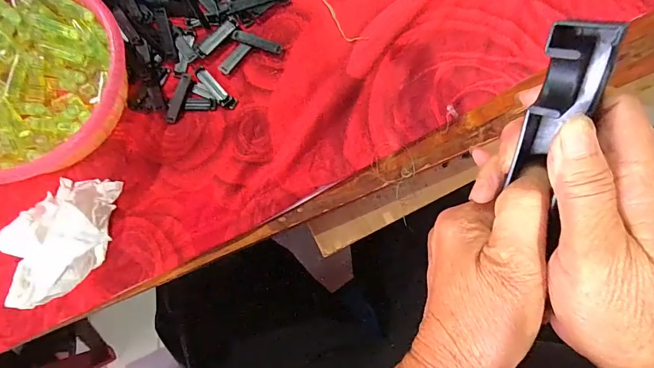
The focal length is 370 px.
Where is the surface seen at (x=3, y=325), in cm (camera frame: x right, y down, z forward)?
(-24.5, 10.7, 28.1)

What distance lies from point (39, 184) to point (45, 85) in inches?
3.31

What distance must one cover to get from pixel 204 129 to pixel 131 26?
116 mm

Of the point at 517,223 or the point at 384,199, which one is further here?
the point at 384,199

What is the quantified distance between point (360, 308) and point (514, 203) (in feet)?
1.148

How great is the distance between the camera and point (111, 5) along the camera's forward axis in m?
0.328

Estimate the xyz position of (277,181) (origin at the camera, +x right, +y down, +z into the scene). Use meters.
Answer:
(-0.041, -0.002, 0.308)

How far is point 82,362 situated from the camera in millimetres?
739

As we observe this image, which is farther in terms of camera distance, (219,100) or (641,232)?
(219,100)

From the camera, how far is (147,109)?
0.324m

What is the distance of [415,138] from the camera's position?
318 millimetres

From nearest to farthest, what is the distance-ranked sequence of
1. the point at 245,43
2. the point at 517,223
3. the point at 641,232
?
the point at 641,232 → the point at 517,223 → the point at 245,43

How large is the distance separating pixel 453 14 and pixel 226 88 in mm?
218

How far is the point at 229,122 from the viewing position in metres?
0.321

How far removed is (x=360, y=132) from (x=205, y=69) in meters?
0.149

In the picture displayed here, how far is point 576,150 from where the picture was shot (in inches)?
6.16

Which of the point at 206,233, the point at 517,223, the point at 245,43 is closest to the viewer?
the point at 517,223

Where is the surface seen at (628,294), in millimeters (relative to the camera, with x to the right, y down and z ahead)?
(117, 43, 144)

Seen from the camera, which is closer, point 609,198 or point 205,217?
point 609,198

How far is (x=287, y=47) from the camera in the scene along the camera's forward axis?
33.7 cm

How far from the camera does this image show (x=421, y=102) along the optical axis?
32.4 centimetres

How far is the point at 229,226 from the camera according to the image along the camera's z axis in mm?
300

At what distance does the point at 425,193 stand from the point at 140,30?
29.1 centimetres
